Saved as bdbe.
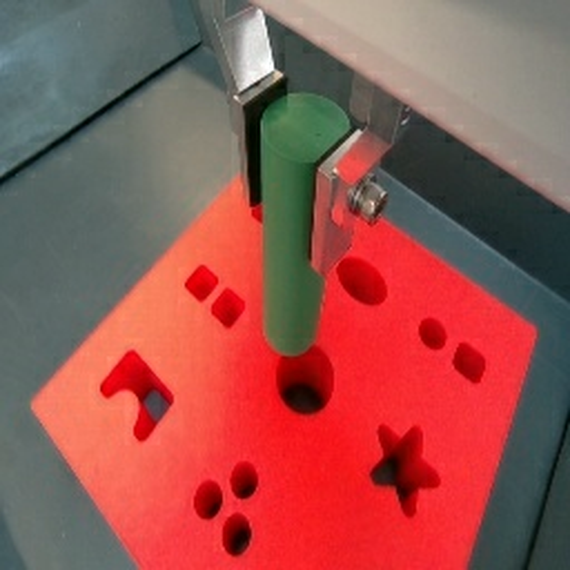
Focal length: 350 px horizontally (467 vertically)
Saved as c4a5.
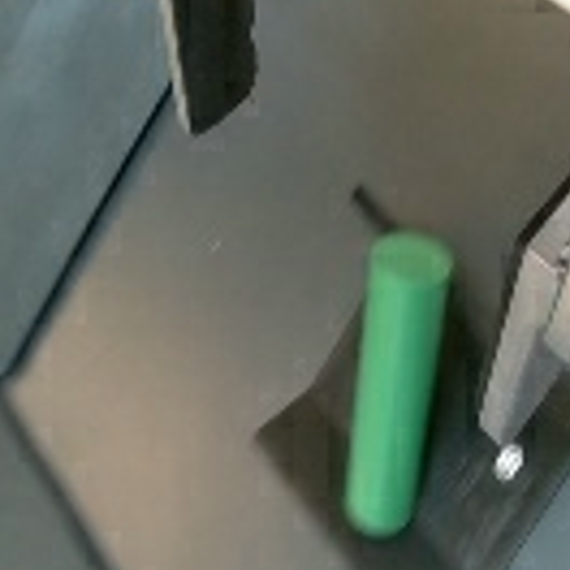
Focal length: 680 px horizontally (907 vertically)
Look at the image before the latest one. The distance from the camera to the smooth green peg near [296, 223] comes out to 0.135 m.
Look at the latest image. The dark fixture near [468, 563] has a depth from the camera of 0.309 m.
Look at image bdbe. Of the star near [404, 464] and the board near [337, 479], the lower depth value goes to the board.
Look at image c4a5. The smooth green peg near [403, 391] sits 0.275 m from the camera.
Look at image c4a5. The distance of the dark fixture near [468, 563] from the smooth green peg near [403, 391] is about 0.083 m.
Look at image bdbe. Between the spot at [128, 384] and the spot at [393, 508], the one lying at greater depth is the spot at [128, 384].
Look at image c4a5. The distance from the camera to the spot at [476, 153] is 0.346 m.
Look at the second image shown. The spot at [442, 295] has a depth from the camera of 0.263 m.
